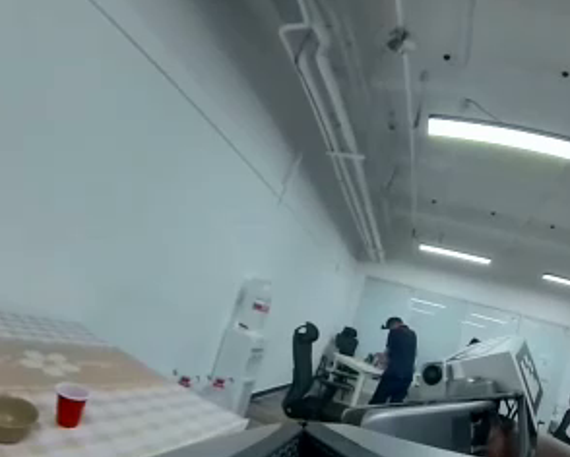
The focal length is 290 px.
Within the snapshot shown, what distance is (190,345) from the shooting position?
200.4 centimetres

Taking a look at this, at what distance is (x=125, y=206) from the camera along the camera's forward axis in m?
1.479

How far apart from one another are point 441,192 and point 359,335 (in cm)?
277.2

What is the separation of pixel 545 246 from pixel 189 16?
5.455 m

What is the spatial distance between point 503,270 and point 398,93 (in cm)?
367.8

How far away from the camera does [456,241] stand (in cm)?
478.2

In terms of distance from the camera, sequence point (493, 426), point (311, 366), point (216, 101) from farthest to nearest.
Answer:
point (311, 366) → point (216, 101) → point (493, 426)

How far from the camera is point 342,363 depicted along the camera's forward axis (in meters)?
3.381

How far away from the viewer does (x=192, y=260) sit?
1954 millimetres

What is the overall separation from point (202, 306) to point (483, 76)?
3.101 m

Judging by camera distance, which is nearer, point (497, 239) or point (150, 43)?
point (150, 43)

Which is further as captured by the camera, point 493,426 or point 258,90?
point 258,90

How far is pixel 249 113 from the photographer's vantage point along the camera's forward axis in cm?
224.1

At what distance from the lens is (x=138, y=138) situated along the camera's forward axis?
149.6 cm

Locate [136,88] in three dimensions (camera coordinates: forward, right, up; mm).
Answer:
(1429, -773, 755)

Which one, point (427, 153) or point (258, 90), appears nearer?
point (258, 90)

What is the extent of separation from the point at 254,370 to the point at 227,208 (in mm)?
1374

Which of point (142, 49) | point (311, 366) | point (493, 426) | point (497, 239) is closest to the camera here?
point (493, 426)

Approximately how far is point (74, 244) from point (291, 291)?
7.853ft

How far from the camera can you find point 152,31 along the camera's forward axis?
142.6cm

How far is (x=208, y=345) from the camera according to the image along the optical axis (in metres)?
2.180

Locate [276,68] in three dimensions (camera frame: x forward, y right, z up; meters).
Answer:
(2.428, -0.083, 1.378)

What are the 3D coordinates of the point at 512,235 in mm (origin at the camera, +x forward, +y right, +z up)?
(3908, 3574, 4)
